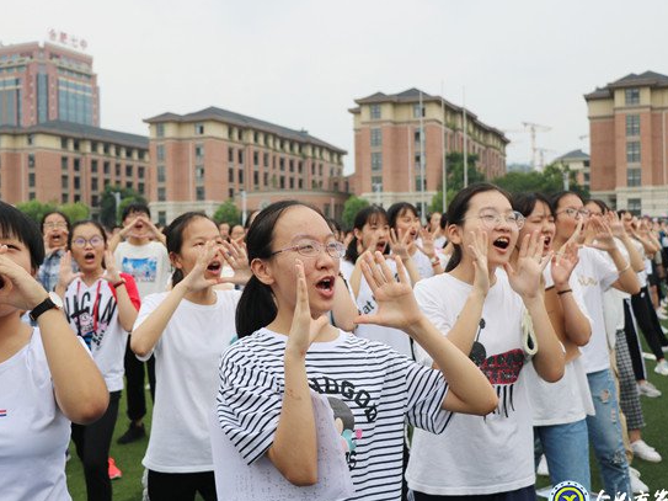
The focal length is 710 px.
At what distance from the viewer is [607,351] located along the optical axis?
4.47 metres

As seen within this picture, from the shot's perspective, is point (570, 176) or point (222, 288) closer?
point (222, 288)

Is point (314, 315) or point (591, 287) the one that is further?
point (591, 287)

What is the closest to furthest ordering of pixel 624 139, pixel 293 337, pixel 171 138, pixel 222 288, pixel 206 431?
1. pixel 293 337
2. pixel 206 431
3. pixel 222 288
4. pixel 624 139
5. pixel 171 138

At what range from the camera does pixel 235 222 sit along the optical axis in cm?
6742

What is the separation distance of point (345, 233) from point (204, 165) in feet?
227

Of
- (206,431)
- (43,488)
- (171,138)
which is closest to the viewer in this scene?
(43,488)

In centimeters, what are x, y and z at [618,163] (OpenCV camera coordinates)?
(2606, -803, 6588)

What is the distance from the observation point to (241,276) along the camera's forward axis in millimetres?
3660

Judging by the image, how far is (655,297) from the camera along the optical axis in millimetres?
14818

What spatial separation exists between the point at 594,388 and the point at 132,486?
3371mm

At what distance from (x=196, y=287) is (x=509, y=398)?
157cm

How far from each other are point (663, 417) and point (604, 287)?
10.2 ft

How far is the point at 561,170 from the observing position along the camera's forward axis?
6784cm

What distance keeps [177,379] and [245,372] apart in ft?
5.41

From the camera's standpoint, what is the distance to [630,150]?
65.7 m

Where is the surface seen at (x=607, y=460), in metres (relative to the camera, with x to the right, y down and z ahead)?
(1.55, 1.19, 4.09)

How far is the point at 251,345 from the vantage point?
6.76 feet

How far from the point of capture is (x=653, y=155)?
65.4 meters

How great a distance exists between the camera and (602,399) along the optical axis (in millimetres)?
4217

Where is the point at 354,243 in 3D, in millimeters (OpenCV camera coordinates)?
(179, -64, 6144)

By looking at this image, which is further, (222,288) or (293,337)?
(222,288)

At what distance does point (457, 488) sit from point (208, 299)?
1604mm
